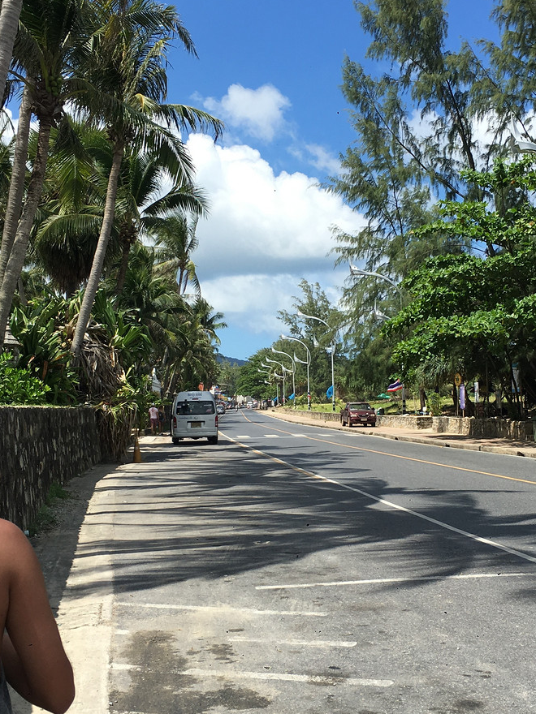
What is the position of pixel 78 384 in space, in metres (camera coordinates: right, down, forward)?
(-5.01, 0.75, 23.43)

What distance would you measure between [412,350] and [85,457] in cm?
1296

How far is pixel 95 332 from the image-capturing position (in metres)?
26.4

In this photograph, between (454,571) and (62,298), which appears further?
(62,298)

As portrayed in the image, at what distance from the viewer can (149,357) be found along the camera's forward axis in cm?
4389

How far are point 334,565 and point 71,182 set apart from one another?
1671 cm

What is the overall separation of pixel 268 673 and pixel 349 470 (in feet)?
47.6

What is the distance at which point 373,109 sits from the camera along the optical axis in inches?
1746

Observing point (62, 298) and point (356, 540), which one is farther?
point (62, 298)

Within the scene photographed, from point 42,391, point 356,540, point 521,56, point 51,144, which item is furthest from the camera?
point 521,56

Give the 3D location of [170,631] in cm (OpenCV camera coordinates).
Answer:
(-73, 205, 650)

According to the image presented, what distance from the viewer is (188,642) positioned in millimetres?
6187

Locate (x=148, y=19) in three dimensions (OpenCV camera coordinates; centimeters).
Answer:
(-329, -930, 2482)

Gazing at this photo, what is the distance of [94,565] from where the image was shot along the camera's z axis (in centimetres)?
916

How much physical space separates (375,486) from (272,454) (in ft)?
36.3

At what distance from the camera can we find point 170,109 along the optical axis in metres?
27.7

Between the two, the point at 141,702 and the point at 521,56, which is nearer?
the point at 141,702

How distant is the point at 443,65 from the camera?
41089 mm

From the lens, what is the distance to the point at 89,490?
16.5 metres

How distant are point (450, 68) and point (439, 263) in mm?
14100

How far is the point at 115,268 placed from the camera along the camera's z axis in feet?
139

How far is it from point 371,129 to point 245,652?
40.5 meters

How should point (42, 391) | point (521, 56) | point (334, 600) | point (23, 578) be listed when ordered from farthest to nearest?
point (521, 56) → point (42, 391) → point (334, 600) → point (23, 578)
